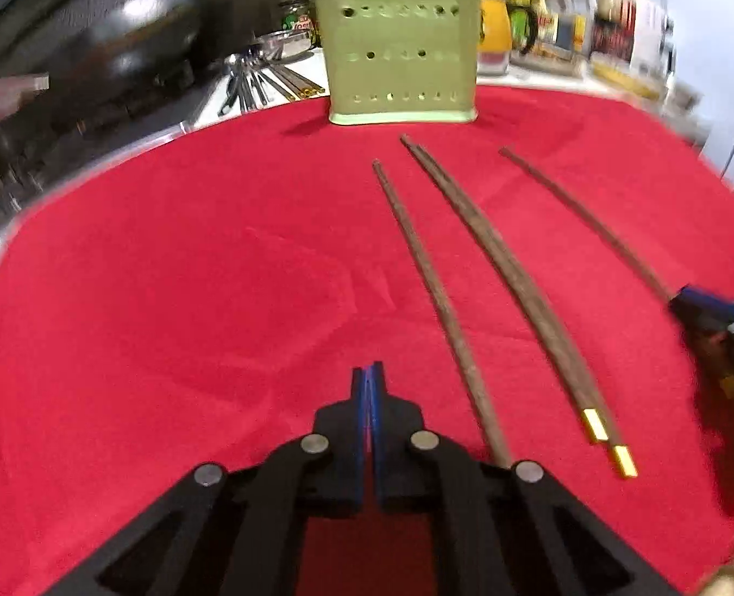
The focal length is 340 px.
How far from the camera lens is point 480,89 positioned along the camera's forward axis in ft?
1.081

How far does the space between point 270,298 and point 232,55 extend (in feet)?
2.068

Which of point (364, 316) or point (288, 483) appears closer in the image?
point (288, 483)

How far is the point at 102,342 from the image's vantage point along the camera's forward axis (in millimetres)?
151

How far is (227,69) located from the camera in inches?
19.25

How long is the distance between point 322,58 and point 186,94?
0.247m

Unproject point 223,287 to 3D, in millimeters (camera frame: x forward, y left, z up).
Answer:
(169, 77, 6)

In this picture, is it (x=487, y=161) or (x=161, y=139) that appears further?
(x=161, y=139)

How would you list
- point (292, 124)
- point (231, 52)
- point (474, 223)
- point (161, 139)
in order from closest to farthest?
1. point (474, 223)
2. point (292, 124)
3. point (161, 139)
4. point (231, 52)

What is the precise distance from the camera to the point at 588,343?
0.134 metres

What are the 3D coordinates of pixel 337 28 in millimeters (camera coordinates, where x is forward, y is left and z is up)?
(200, 22, 212)

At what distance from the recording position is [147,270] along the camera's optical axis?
18.2cm

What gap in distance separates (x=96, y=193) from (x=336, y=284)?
0.312m

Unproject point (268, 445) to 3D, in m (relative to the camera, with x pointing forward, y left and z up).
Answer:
(0.119, 0.039, -0.058)

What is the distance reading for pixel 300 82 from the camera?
0.379 m

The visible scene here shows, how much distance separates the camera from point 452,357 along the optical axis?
137 millimetres

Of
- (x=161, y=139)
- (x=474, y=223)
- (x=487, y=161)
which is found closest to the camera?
(x=474, y=223)

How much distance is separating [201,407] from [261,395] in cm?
2.9

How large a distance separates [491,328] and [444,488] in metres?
0.095

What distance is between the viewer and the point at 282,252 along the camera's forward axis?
0.181 meters

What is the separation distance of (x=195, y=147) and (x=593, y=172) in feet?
1.213

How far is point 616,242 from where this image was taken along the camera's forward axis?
171mm

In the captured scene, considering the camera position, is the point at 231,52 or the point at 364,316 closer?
the point at 364,316
